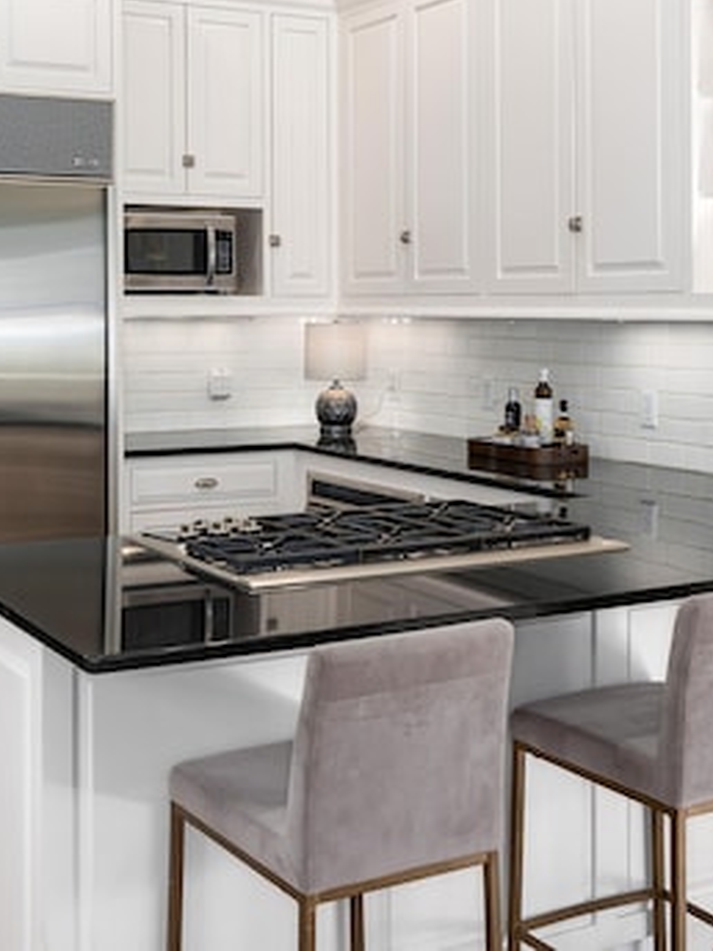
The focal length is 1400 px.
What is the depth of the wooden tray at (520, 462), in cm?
417.2
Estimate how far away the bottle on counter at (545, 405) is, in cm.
432.4
